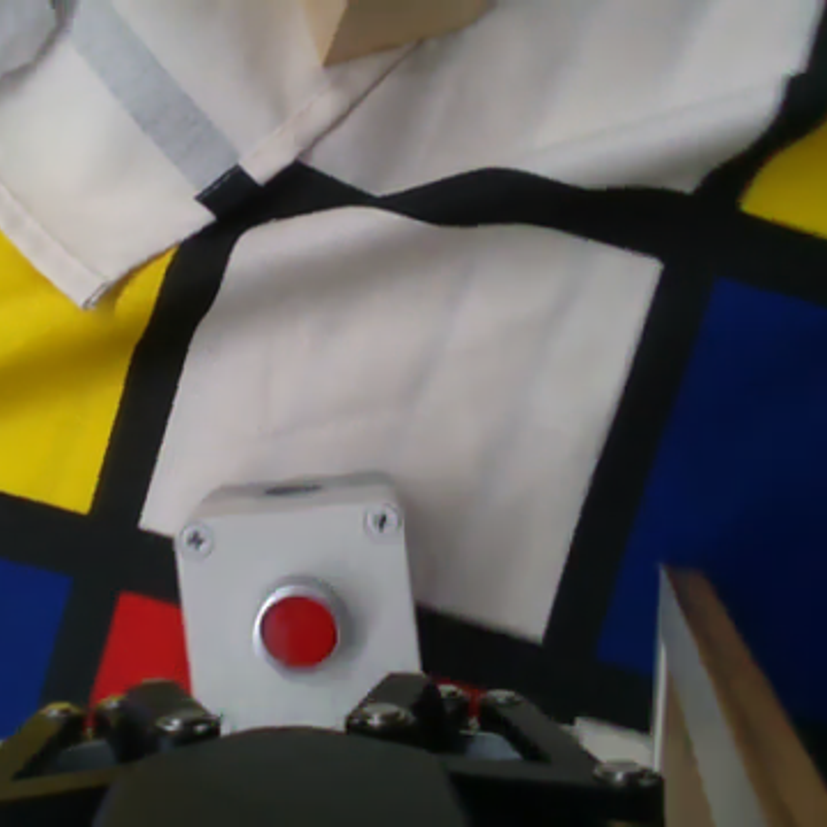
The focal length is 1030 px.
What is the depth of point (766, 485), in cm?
40.6
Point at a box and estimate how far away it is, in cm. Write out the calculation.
Position in the image: (295, 603)
Edges: (185, 616), (409, 594)
Apparent span = √((409 - 185)² + (616 - 594)²) = 225 px
Real span ≈ 7.2 cm
Distance = focal length × real span / apparent span = 1030 × 7.2 / 225 = 33.0 cm
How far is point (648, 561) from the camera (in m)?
0.41
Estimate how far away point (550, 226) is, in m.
0.40
